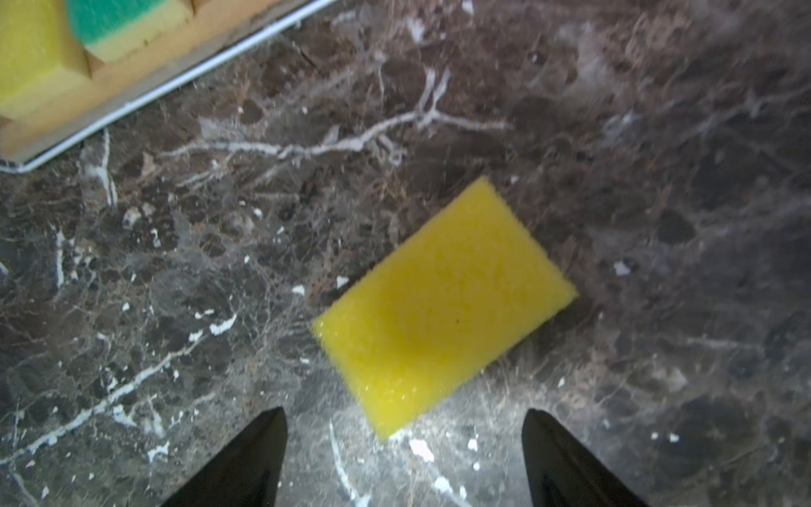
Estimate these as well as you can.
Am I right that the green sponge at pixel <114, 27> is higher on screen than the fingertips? Yes.
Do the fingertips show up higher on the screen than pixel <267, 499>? Yes.
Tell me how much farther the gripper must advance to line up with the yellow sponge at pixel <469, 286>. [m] Estimated 0.054m.
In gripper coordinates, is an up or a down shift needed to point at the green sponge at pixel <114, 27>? It's up.
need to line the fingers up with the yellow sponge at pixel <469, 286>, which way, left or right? My answer: right.
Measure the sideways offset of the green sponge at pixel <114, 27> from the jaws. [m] That's 0.167m left.
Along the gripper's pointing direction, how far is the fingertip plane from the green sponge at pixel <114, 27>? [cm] Close to 14.9cm.
